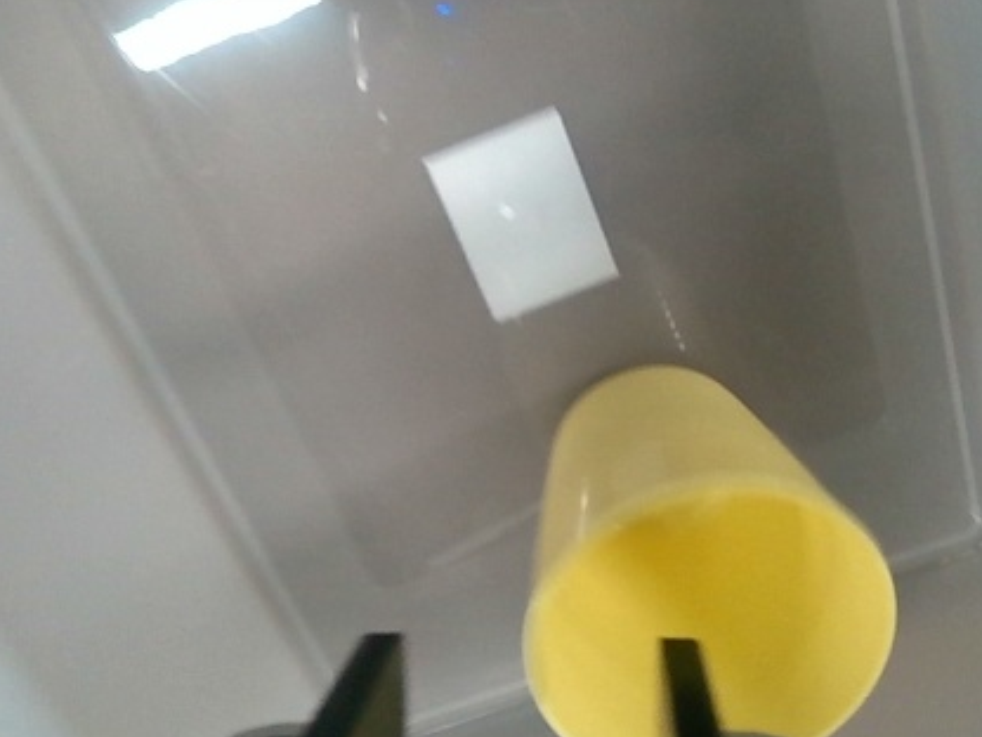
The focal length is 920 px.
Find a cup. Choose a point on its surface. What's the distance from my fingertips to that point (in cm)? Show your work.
Where the fingertips would meet: at (530, 720), depth ~ 16.4 cm
Cup: at (688, 527), depth ~ 25.3 cm
Ahead = object depth - fingertip depth = 25.3 - 16.4 = 8.9 cm
Right of the fingertips ~ 3.8 cm
Down from the fingertips ~ -2.0 cm
Distance = sqrt(ahead**2 + right**2 + down**2) = sqrt(8.9**2 + 3.8**2 + (-2.0)**2) = 9.9 cm
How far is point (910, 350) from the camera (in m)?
0.257
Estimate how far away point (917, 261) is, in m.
0.247
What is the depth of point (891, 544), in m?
0.282
